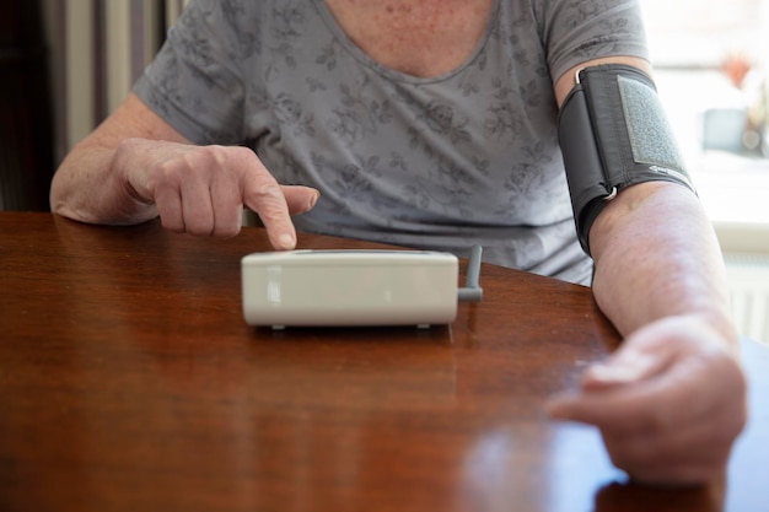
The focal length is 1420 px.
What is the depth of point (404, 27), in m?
1.386
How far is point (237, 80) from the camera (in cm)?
150.4
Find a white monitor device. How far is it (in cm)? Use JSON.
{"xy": [351, 287], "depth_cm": 91.3}
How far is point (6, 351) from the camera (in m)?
0.898
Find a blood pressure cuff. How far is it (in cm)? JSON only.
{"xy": [614, 140], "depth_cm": 112.0}
